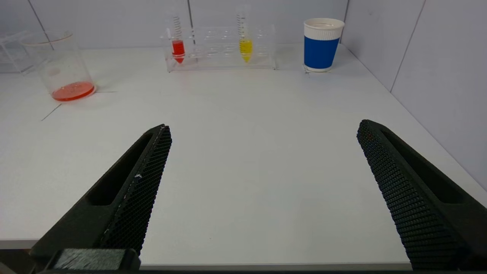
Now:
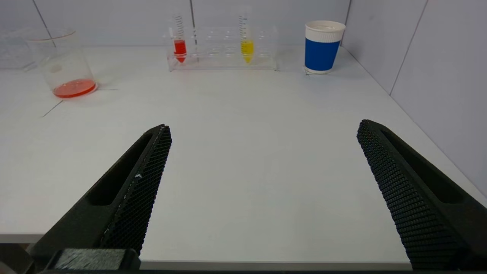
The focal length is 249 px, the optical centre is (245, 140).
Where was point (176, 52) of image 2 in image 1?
[174, 53]
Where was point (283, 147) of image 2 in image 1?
[283, 146]
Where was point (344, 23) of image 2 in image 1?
[343, 20]
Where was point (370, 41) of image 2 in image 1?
[369, 38]
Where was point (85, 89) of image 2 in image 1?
[84, 92]
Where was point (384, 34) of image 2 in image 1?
[384, 31]
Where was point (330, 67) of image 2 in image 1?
[329, 64]
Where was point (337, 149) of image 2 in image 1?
[338, 147]
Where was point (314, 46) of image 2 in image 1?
[313, 44]
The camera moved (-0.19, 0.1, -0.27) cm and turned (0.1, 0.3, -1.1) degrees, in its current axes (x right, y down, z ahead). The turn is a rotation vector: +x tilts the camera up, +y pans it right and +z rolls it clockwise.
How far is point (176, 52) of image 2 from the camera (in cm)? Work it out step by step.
Match in image 1: (174, 53)
Lens distortion: small
Without the rotation = (174, 53) rotated by (-0.1, -0.3, 1.1) degrees = (174, 52)
Parallax in x = 174 - 176 = -2 px, too small to triangulate
Depth: about 53.6 cm
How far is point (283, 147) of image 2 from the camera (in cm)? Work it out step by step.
Match in image 1: (283, 146)
Lens distortion: small
Without the rotation = (283, 146) rotated by (-0.1, -0.3, 1.1) degrees = (282, 147)
Parallax in x = 282 - 283 = -1 px, too small to triangulate
Depth: about 34.1 cm
